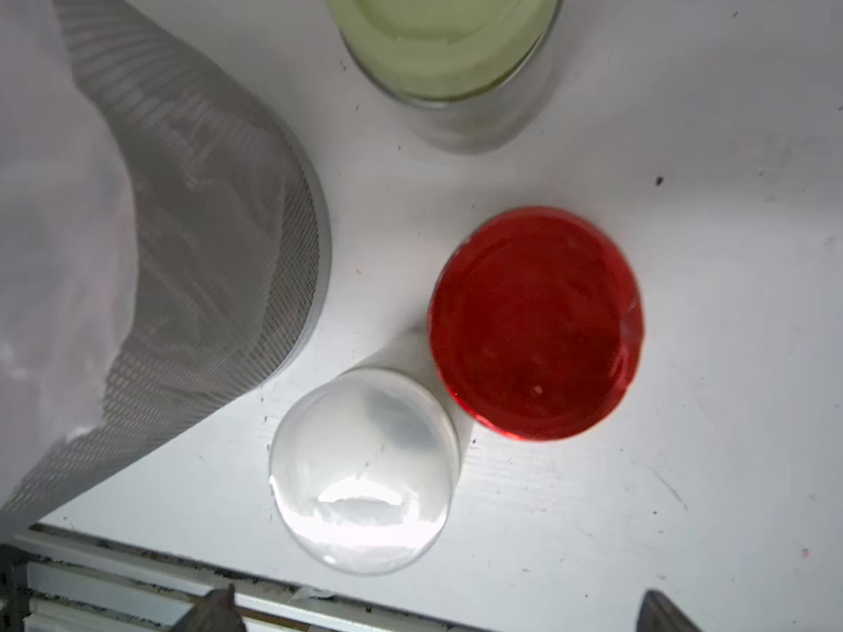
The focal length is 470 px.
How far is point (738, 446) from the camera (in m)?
0.256
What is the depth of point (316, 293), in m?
0.270
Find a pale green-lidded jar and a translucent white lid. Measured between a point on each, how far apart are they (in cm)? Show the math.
Pale green-lidded jar: at (445, 7), depth ≈ 15.3 cm
Translucent white lid: at (366, 460), depth ≈ 15.0 cm
Gap across the image ≈ 13.9 cm
Depth gap = 15.3 - 15.0 = 0.3 cm
Straight-line distance = √(gap across the image² + depth gap²) = √(13.9² + 0.3²) = 13.9 cm
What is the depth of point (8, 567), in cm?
35.3
